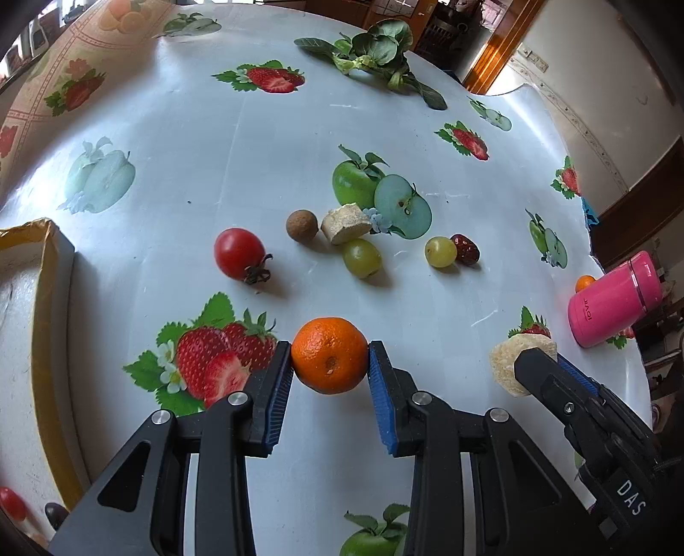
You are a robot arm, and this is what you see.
distance from the dark red date at 466,249 to the smaller cane chunk at 345,223 is roughly 4.3 inches
The camera's distance to the orange mandarin at 329,354 comes out to 4.2 inches.
The straight-line distance between the orange mandarin at 329,354 and the brown longan at 302,226 is 3.4 inches.
Judging by eye, the red tomato at 238,253 is 5.4 inches from the camera.
Of the dark red date at 466,249 and the smaller cane chunk at 345,223, the one sitting further away is the dark red date.
